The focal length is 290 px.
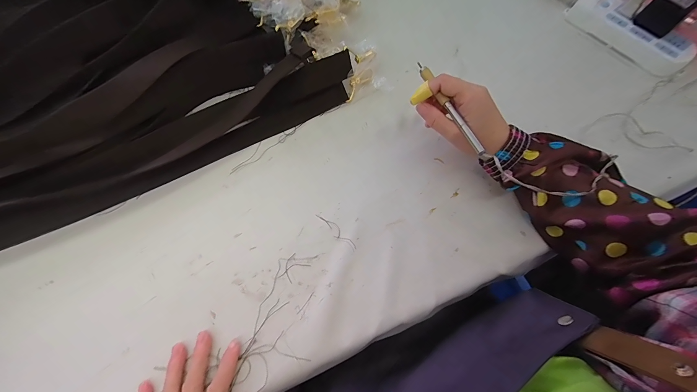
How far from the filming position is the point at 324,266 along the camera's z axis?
336mm

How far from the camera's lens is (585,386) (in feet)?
0.71

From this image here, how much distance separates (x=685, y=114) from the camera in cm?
40.4

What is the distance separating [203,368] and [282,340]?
78 mm

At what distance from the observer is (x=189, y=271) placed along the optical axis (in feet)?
1.08

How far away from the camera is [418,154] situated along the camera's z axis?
39.9cm

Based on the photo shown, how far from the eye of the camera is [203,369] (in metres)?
0.29

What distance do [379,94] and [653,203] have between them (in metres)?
0.34

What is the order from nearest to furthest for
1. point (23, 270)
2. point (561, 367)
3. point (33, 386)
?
point (561, 367) < point (33, 386) < point (23, 270)

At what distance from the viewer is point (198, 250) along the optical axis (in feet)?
1.12

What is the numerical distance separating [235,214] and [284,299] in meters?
0.12

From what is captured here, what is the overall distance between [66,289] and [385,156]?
397 mm

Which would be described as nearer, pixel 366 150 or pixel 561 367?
pixel 561 367

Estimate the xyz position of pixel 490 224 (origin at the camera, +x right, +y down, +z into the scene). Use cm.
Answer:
(17.0, 3.5, 35.3)

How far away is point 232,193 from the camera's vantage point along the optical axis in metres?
0.37

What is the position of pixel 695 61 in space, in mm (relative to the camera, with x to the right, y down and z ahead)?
(501, -194, 425)

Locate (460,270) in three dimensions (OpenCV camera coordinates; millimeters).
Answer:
(126, 84, 333)

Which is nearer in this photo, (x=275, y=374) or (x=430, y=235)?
(x=275, y=374)

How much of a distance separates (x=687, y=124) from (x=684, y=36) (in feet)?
0.45

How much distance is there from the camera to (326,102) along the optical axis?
0.42m

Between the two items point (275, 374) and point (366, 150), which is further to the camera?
point (366, 150)

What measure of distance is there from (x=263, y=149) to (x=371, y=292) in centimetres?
23.0

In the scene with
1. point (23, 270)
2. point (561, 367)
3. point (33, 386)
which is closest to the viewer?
point (561, 367)
